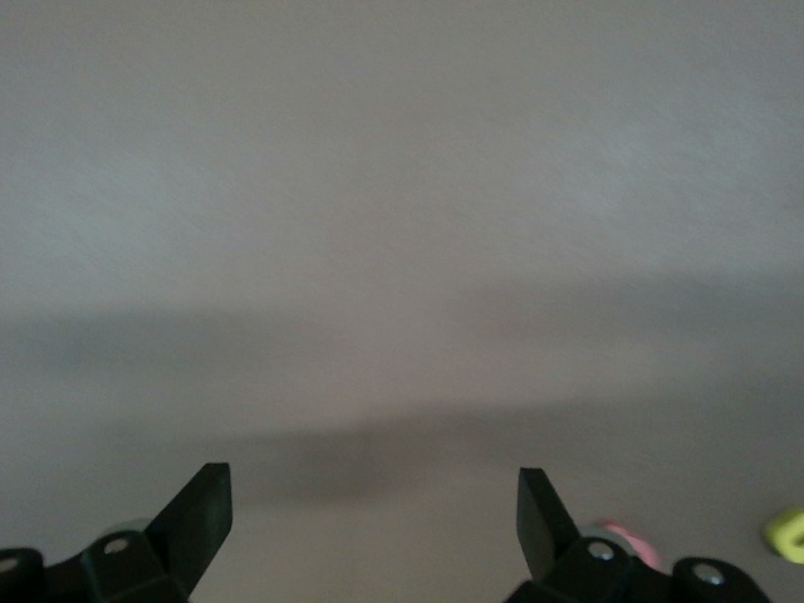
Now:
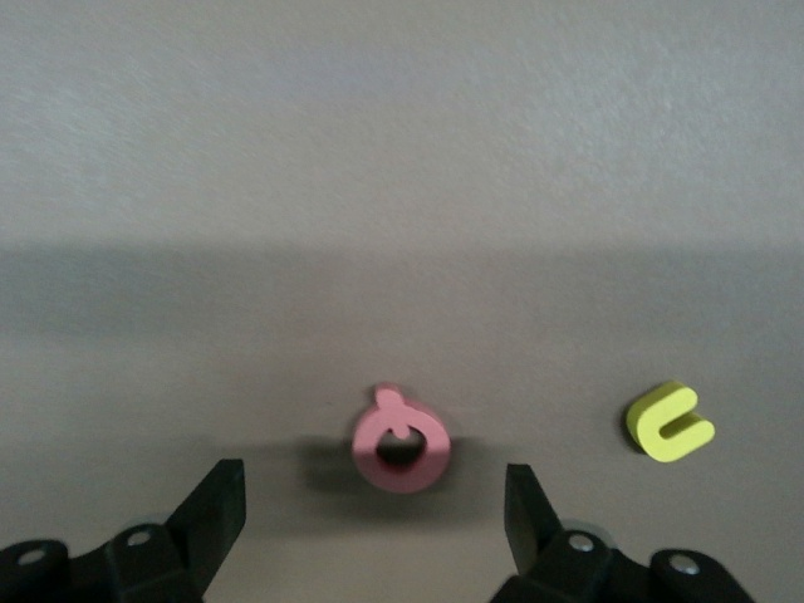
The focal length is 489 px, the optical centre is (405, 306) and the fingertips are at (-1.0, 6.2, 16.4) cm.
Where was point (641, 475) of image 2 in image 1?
[778, 570]
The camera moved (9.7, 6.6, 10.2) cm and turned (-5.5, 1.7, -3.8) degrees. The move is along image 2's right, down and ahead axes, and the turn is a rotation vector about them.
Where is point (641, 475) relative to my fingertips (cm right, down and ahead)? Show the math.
Match in image 1: (778, 570)
Lens distortion: small
Without the rotation = (778, 570) rotated by (5.5, -1.7, 3.8) degrees = (724, 529)
Disparity in x = 724 - 641 = 83 px
Pixels from centre = 724 - 405 = 319 px
Depth = (focal length × move right - pixels from centre × move ahead) / disparity = (489 × 9.7 - 319 × 10.2) / 83 = (4743.3 - 3253.8) / 83 = 1489.5 / 83 = 17.9 cm
Right of the camera = (x - centre x) × depth / focal length = (641 - 405) × 17.9 / 489 = 8.6 cm
Down from the camera = (y - centre y) × depth / focal length = (475 - 306) × 17.9 / 489 = 6.2 cm
Offset = (right, down, depth) - fingertips = (8.6, 6.2, 17.9) - (-1.0, 6.2, 16.4) = (9.6, 0.0, 1.5) cm
Between the fingers? no
